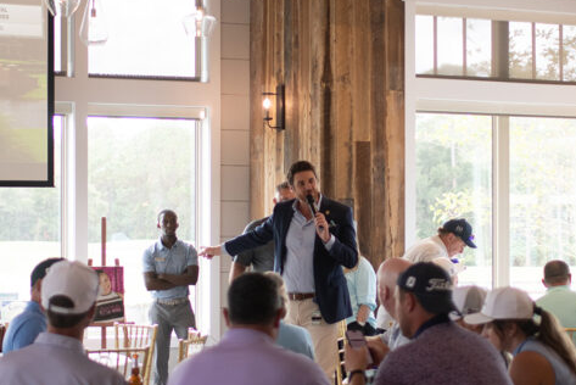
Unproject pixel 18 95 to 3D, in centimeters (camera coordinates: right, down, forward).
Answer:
(-222, -80, 1070)

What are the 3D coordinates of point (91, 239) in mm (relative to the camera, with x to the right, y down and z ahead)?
(-1731, 415, 11420)

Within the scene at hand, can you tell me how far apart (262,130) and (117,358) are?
17.7 feet

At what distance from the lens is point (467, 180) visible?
12.2 metres

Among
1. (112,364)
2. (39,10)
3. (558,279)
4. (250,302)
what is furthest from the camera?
(39,10)

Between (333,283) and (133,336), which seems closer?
(333,283)

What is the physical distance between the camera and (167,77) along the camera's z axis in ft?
38.5

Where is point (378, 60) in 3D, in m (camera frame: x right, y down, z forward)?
(0.79, -1.16, 11.40)

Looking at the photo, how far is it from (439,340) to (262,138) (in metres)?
7.46

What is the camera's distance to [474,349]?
4.18 m

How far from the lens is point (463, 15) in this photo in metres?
12.1

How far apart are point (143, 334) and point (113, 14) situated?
9.83 feet

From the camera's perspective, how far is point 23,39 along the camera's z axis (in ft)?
35.2

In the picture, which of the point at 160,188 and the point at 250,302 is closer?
the point at 250,302

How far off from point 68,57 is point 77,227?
1.48m

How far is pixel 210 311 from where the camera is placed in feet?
38.2

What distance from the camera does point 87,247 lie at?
11373 mm

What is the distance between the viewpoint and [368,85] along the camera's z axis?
445 inches

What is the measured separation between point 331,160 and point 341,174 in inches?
6.3

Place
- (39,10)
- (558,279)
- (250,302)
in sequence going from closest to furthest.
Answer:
(250,302) < (558,279) < (39,10)

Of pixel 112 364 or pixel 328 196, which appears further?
pixel 328 196

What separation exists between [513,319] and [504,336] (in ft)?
0.25

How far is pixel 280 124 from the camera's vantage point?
11.2 metres
